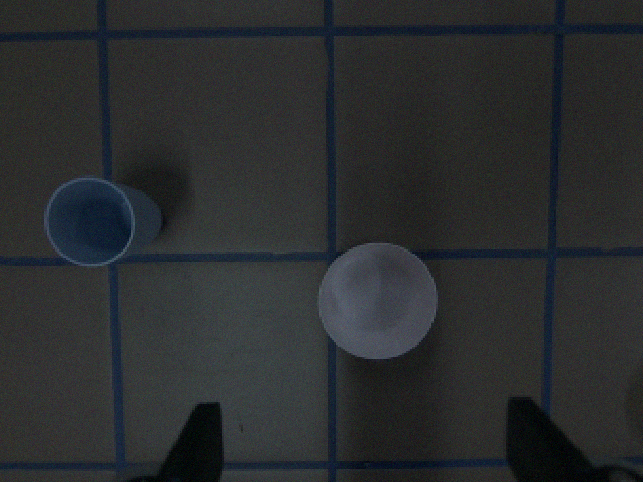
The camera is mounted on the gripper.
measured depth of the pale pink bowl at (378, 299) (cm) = 50.9
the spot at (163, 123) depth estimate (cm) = 49.6
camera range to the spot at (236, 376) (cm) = 51.7
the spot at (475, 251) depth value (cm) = 50.6
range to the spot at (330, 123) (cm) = 49.6
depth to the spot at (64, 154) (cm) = 49.9
